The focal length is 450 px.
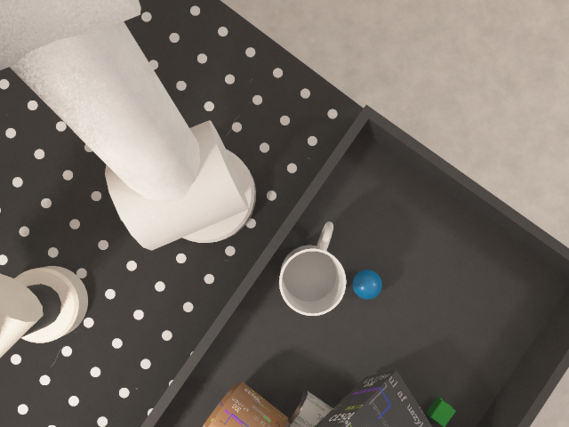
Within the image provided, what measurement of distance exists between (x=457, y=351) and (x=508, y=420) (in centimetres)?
10.2

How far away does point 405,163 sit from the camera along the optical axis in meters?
0.624

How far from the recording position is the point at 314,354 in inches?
24.39

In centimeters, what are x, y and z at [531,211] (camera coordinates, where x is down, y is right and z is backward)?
(-0.7, 71.5, -125.4)

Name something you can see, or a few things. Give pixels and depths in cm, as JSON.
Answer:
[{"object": "ball", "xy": [367, 284], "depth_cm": 58.2}, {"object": "mug", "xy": [313, 277], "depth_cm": 61.8}, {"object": "block", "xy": [441, 412], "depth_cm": 59.8}]

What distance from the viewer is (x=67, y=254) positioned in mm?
629

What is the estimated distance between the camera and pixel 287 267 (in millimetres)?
619

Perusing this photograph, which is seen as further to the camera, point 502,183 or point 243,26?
point 502,183

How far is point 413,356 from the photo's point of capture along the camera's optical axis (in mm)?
618

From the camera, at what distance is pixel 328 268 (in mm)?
618

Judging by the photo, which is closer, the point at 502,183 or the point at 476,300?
the point at 476,300

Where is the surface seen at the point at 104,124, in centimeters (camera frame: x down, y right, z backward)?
(-6.3, -12.6, -32.1)

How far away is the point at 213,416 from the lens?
52.0 cm

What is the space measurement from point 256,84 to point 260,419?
43.6cm

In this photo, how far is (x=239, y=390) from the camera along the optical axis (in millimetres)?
543

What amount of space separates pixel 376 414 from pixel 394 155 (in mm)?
338

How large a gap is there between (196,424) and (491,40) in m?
1.253
